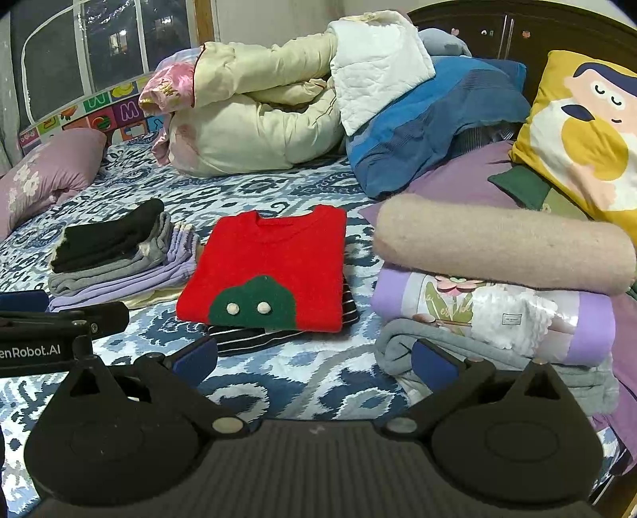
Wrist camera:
Q1. Can you tell how far point column 199, row 292 is from the camera?
Options: 33cm | 22cm | 50cm | 76cm
A1. 33cm

Q2. How far back from the lens is point column 91, row 164?
Options: 194cm | 368cm | 700cm | 102cm
A2. 102cm

Q3. camera to point column 461, row 262 longer than camera to point column 538, row 103?
Options: No | Yes
A3. No

